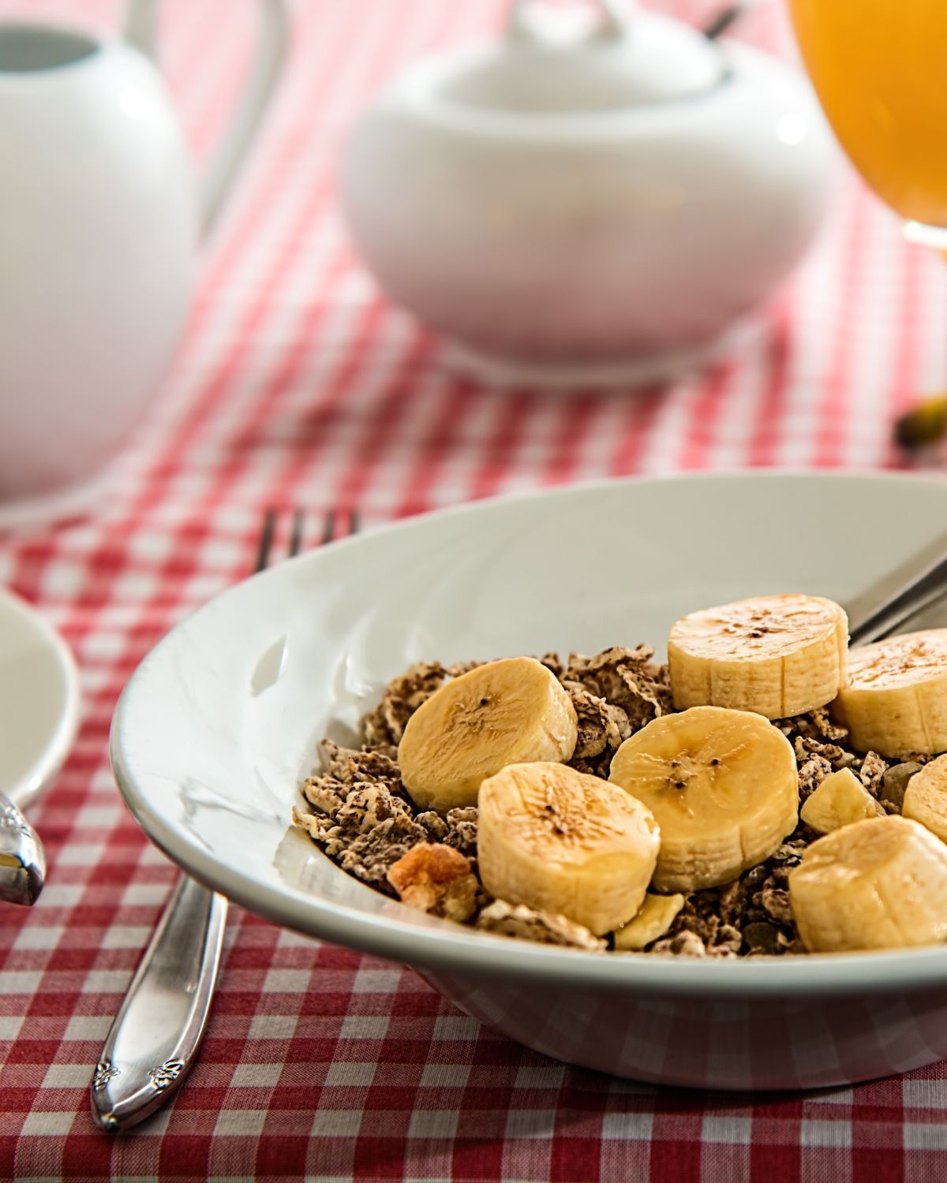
Query: What's the grasp width for the banana slice near <710, 792>?
[1] 4.9 cm
[2] 12.8 cm
[3] 3.0 cm
[4] 7.9 cm
Result: 3
